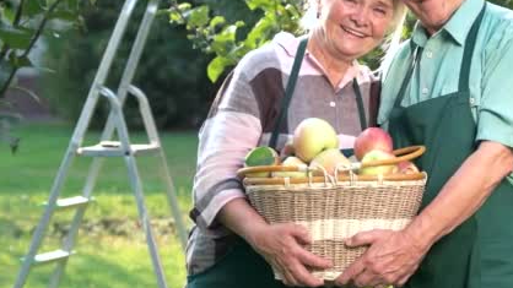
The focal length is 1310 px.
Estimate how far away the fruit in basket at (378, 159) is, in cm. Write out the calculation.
Endpoints: (359, 169), (396, 169)
Physical span: about 7.3 cm
Span in pixels = 396 - 359 = 37 px
Depth = focal length * physical span / span in pixels = 1310 * 7.3 / 37 = 258.5 cm
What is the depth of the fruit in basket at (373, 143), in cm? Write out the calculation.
Endpoints: (354, 144), (392, 144)
Physical span: about 7.8 cm
Span in pixels = 392 - 354 = 38 px
Depth = focal length * physical span / span in pixels = 1310 * 7.8 / 38 = 268.9 cm
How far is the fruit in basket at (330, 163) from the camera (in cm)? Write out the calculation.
Endpoints: (309, 164), (350, 164)
Physical span: about 8.2 cm
Span in pixels = 350 - 309 = 41 px
Depth = focal length * physical span / span in pixels = 1310 * 8.2 / 41 = 262.0 cm
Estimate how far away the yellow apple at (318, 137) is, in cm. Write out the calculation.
Endpoints: (293, 149), (333, 127)
Physical span: about 9.3 cm
Span in pixels = sqrt((333 - 293)^2 + (149 - 127)^2) = 46 px
Depth = focal length * physical span / span in pixels = 1310 * 9.3 / 46 = 264.8 cm
